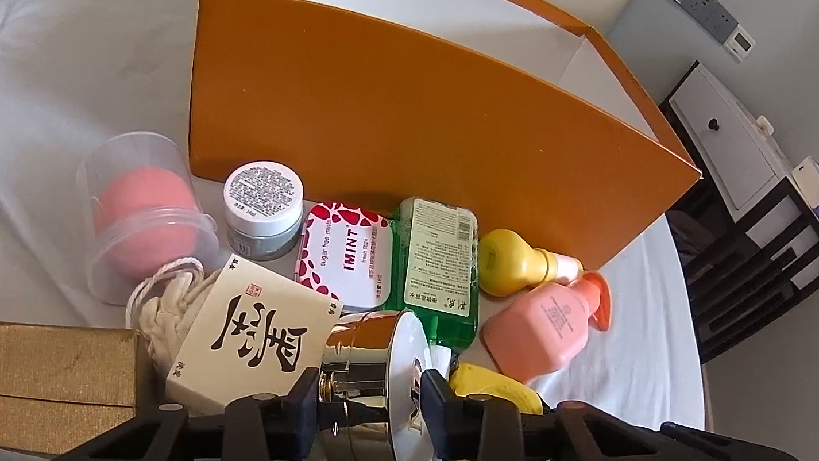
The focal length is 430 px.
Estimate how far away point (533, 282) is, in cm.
24.3
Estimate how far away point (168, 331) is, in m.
0.159
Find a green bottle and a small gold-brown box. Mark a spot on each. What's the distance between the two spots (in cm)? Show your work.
Green bottle: at (433, 271), depth: about 21.7 cm
Small gold-brown box: at (57, 385), depth: about 10.4 cm
Difference across the image: about 13.4 cm
Depth difference = 21.7 - 10.4 = 11.3 cm
Total distance = sqrt(difference across the image^2 + depth difference^2) = sqrt(13.4^2 + 11.3^2) = 17.5 cm
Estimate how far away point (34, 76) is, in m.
0.231
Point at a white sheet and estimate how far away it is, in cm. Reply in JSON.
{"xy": [57, 14], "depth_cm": 27.6}
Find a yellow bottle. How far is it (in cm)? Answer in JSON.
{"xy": [510, 266], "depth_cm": 23.3}
